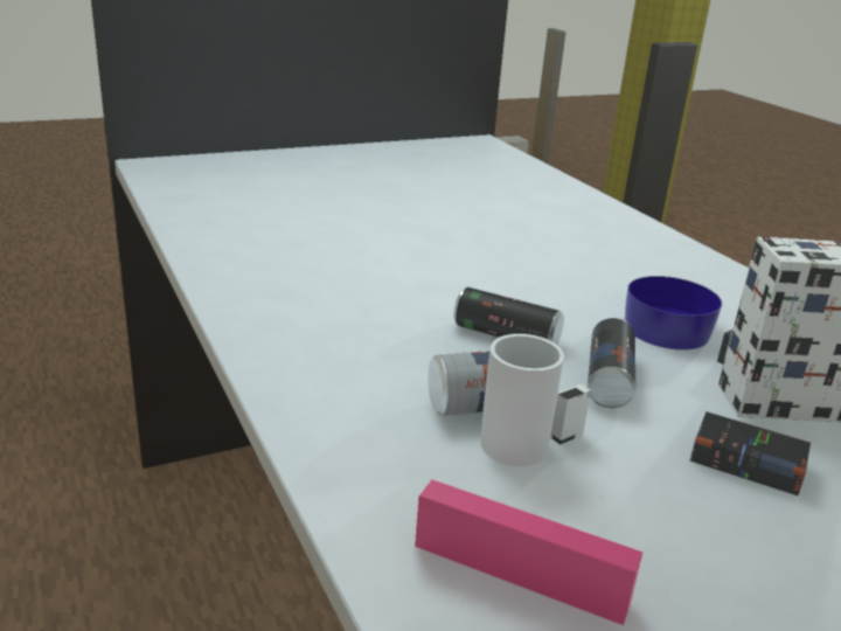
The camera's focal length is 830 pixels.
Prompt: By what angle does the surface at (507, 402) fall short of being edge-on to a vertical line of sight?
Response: Approximately 0°

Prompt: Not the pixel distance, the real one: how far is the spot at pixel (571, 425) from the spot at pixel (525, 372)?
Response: Approximately 120 millimeters

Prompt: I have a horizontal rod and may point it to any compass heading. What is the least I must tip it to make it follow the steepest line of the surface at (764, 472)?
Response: Approximately 90°

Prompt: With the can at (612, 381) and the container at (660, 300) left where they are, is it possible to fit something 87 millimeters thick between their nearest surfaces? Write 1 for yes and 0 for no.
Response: 0

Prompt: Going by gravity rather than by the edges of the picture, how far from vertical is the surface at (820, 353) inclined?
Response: Approximately 0°

